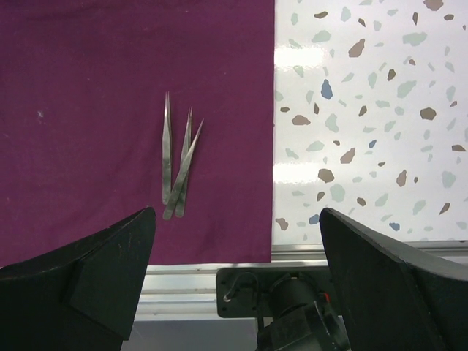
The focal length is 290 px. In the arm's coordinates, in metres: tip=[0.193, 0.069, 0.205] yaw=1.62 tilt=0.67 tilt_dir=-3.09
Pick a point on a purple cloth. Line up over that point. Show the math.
Purple cloth: pixel (88, 67)
Going straight down, the gripper lands at: (239, 161)
Gap right in the image ≈ -0.163 m
Gap up in the image ≈ 0.105 m
Image right, in the arm's axes = (cos(yaw), sin(yaw)) = (cos(1.62), sin(1.62)) = (-0.049, 0.999)
Image up, in the arm's axes = (-sin(yaw), cos(yaw)) = (-0.999, -0.049)
Move = gap right × image right + gap up × image up = -0.163 × (-0.049, 0.999) + 0.105 × (-0.999, -0.049) = (-0.097, -0.168) m
Target = tip + move = (0.193, 0.069) + (-0.097, -0.168) = (0.096, -0.099) m
Distance to move = √((-0.097)² + (-0.168)²) = 0.194 m
Already lined up (within 0.02 m)? 0.194 ≥ 0.02, so no
